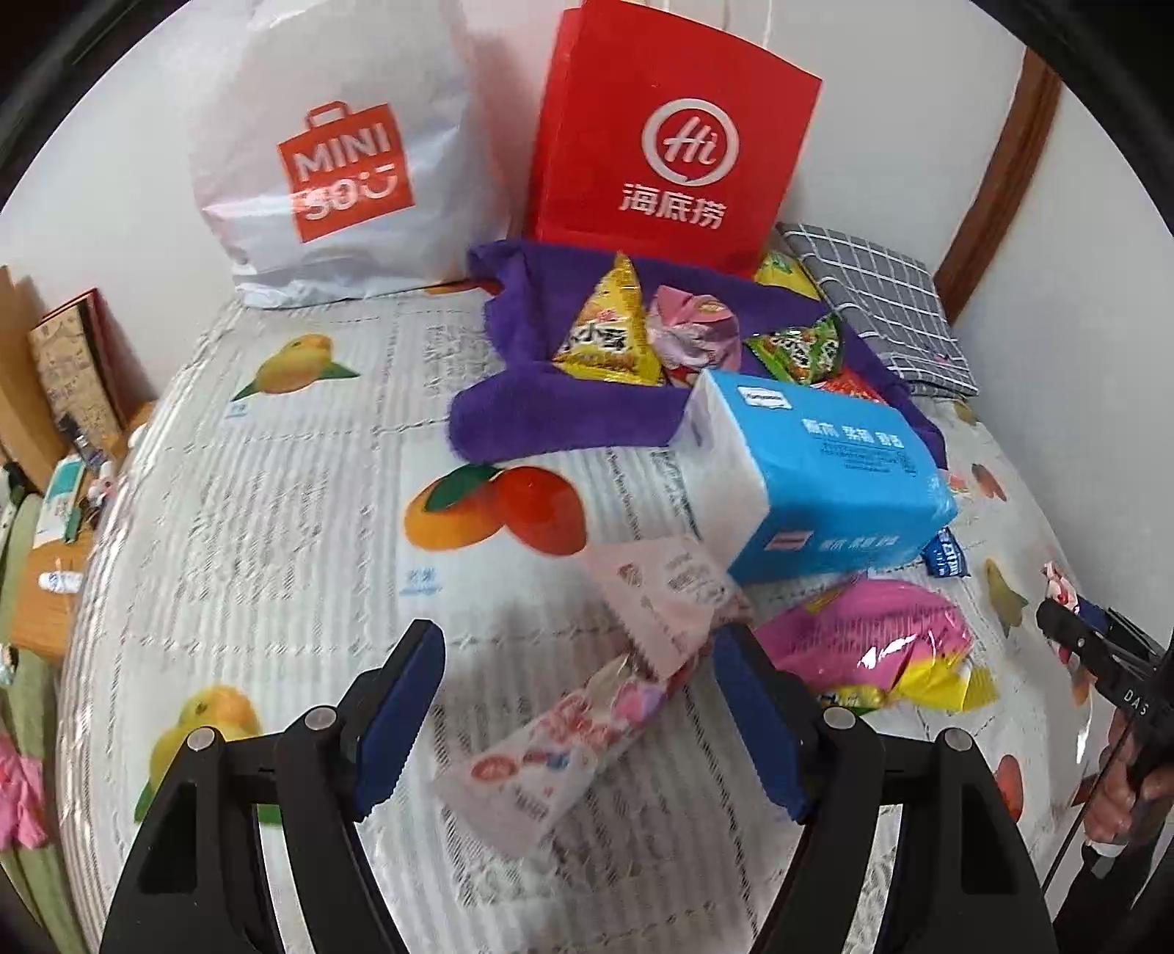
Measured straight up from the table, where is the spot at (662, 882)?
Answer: Its height is 0.000 m.
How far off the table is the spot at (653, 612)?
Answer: It's 0.029 m up.
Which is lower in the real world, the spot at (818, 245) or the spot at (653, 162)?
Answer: The spot at (818, 245) is lower.
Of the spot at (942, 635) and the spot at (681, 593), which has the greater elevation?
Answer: The spot at (942, 635) is higher.
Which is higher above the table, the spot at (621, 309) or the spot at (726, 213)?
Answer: The spot at (726, 213) is higher.
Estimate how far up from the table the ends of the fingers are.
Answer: I'd estimate 0.041 m.
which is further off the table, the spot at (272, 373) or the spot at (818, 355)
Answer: It's the spot at (818, 355).
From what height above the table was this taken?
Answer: It's 0.163 m up.
